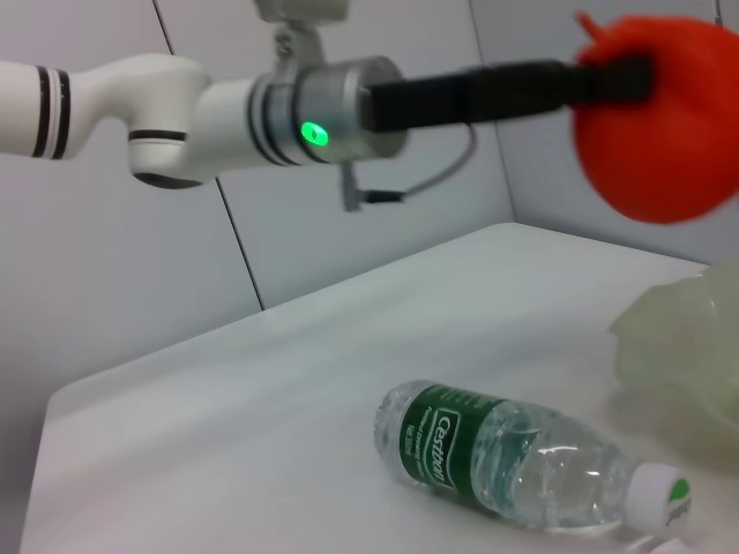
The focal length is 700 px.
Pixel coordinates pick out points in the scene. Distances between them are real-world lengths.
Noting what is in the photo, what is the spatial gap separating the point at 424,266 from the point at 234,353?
0.255 metres

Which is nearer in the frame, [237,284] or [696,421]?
[696,421]

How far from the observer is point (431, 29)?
846 mm

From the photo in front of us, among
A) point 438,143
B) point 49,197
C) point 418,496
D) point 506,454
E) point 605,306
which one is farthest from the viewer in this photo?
point 438,143

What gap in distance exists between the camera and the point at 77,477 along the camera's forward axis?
1.865 ft

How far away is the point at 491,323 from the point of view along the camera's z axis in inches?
25.12

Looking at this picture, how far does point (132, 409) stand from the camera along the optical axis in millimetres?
671

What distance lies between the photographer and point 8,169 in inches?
28.94

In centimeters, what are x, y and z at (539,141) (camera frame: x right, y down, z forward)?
(19.0, -16.1, 82.2)

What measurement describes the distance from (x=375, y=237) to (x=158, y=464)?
1.419 feet

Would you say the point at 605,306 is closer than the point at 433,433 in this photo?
No

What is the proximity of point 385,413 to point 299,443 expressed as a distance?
11.8 cm

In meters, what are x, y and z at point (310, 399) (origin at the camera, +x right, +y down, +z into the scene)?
(-0.057, 0.102, 0.589)

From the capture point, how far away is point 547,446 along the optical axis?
35.2cm

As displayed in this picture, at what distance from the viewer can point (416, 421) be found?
1.321ft

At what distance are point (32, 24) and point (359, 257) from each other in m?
0.439

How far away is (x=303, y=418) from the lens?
0.560 m

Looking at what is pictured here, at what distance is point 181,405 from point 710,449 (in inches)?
17.49

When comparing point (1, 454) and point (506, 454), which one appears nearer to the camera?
point (506, 454)

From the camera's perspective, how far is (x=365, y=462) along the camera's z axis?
478 millimetres

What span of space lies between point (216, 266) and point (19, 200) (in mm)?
219

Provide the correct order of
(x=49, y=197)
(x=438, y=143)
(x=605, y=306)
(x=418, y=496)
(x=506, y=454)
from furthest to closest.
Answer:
(x=438, y=143) → (x=49, y=197) → (x=605, y=306) → (x=418, y=496) → (x=506, y=454)

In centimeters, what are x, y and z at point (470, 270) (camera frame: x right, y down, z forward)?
(10.5, -0.9, 78.9)
